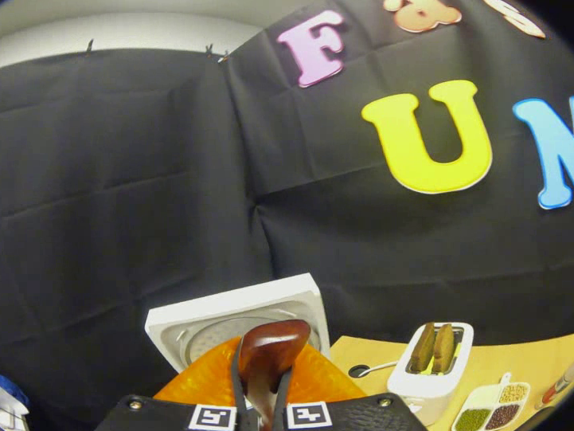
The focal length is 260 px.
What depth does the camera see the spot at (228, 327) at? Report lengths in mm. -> About 269 mm.
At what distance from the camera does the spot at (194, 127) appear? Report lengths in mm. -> About 873 mm.
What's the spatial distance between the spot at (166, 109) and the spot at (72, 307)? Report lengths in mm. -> About 847 mm.
